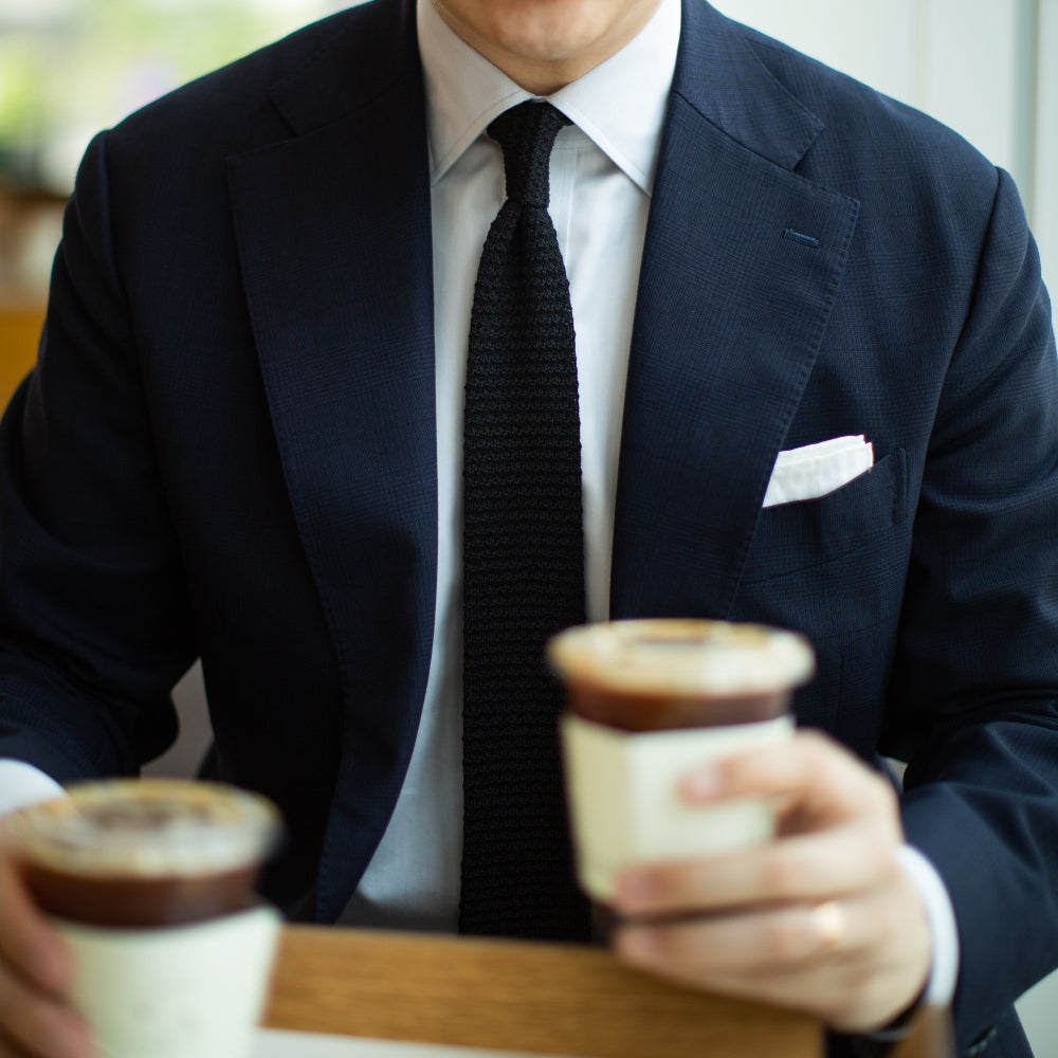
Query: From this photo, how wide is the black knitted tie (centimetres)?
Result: ~5.8 cm
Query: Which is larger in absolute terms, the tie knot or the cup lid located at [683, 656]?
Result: the cup lid
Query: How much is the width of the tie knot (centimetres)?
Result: ~3.2 cm
